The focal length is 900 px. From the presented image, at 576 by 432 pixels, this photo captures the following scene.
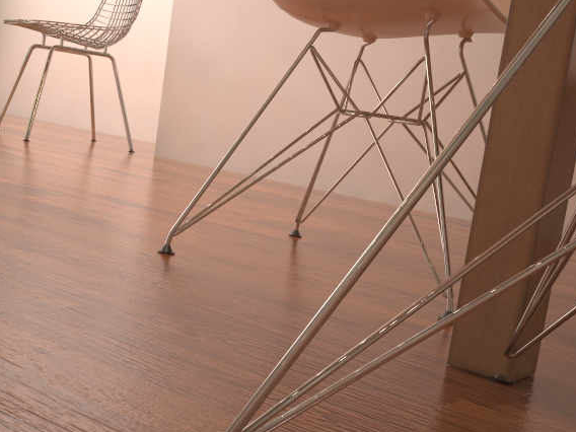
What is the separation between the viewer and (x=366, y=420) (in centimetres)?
78

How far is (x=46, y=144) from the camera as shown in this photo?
3.47 m

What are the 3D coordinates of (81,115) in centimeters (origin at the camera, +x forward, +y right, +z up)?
(507, -117, 57)

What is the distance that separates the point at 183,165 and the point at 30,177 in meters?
1.18

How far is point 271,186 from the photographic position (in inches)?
121

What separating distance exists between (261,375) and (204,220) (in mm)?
1092

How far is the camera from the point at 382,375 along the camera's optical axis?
927mm

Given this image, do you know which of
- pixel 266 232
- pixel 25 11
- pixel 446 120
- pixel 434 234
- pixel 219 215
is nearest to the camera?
pixel 266 232

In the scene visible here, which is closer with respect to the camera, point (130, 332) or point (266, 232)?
point (130, 332)

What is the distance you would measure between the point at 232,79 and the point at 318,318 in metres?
2.95

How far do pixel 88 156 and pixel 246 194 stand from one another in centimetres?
80

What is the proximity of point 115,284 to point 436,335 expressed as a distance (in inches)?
16.7

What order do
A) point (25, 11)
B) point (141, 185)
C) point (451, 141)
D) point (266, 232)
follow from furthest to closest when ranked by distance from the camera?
point (25, 11) > point (141, 185) > point (266, 232) > point (451, 141)

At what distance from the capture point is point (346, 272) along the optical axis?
1537mm

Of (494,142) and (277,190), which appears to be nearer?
(494,142)

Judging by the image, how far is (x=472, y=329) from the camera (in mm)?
990

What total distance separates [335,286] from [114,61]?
2.58m

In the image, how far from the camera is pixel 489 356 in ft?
3.21

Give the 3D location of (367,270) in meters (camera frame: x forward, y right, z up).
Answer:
(1.59, 0.14, -0.10)

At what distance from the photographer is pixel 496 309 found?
38.3 inches

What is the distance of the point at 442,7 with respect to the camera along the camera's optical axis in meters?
1.36

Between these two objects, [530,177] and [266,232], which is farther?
[266,232]

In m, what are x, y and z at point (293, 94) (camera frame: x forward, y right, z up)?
(3.29, 0.02, 0.44)
